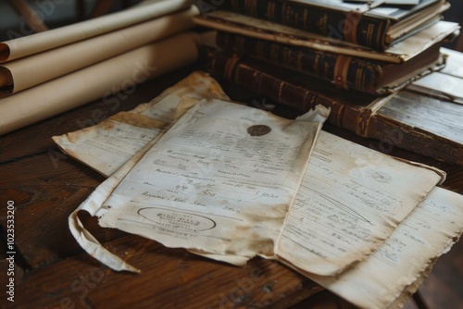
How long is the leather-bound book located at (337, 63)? 28.2 centimeters
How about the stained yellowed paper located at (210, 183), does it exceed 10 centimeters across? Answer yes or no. yes
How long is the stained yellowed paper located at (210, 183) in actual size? 29.9 centimeters
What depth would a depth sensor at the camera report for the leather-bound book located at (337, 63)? 95.9 centimeters
